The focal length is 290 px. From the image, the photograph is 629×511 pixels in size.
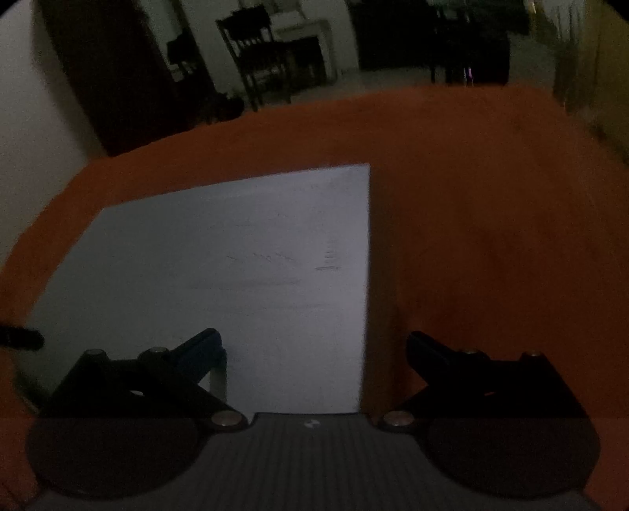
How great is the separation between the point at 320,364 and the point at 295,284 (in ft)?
0.143

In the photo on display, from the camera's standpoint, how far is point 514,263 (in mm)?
232

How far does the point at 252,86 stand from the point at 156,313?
2635 millimetres

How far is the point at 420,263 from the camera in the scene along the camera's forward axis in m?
0.258

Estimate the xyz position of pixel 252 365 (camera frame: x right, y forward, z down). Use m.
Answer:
(-0.027, 0.118, 0.042)

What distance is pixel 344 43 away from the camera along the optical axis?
86.47 inches

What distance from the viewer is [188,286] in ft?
0.506

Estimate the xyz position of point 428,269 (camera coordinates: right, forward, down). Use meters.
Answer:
(0.101, 0.252, 0.003)

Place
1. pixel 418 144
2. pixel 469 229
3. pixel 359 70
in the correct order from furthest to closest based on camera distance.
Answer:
pixel 359 70 → pixel 418 144 → pixel 469 229

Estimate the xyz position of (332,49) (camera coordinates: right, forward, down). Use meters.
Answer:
(0.147, 2.159, -1.989)

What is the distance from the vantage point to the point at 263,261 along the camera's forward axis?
15.5cm

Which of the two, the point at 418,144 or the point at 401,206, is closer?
the point at 401,206

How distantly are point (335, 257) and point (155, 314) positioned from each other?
104mm

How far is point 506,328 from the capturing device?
0.198m

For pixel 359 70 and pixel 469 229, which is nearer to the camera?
pixel 469 229

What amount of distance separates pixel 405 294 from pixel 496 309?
81 mm

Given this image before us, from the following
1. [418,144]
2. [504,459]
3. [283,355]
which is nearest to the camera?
[504,459]

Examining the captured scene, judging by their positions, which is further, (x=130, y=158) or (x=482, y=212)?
(x=130, y=158)

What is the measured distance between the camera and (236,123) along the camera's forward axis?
0.637 meters

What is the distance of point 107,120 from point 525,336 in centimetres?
173.4

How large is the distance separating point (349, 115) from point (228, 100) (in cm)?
218.1

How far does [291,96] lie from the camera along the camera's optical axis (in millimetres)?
2239

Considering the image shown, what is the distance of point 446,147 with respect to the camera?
37.3cm
